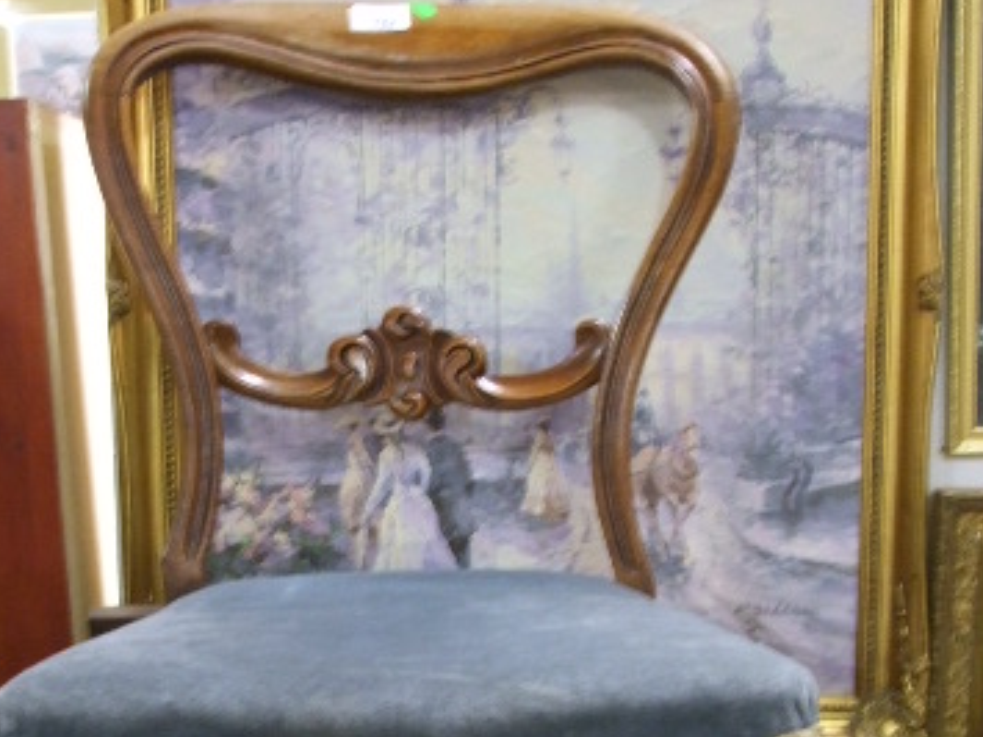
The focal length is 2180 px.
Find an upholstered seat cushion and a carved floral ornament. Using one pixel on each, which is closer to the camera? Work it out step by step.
Upholstered seat cushion: pixel (400, 705), depth ≈ 112.8 cm
Carved floral ornament: pixel (408, 369), depth ≈ 152.5 cm
Compare the depths: 112.8 < 152.5
Closer: upholstered seat cushion
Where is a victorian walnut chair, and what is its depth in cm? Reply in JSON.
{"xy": [411, 649], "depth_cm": 118.9}
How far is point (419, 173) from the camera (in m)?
1.553
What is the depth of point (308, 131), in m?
1.535
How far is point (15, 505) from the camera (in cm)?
148.3
